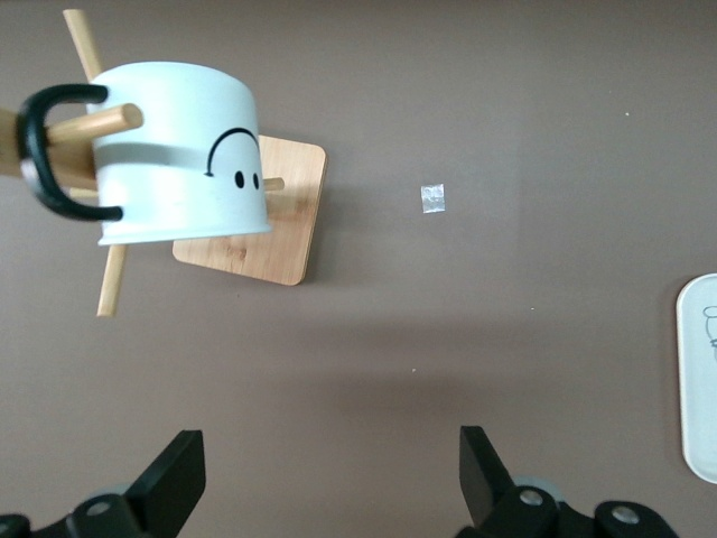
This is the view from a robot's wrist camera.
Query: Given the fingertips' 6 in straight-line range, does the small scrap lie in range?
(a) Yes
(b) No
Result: (b) No
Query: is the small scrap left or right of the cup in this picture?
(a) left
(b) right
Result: (b) right
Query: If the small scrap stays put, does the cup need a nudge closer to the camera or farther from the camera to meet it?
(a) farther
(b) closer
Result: (a) farther
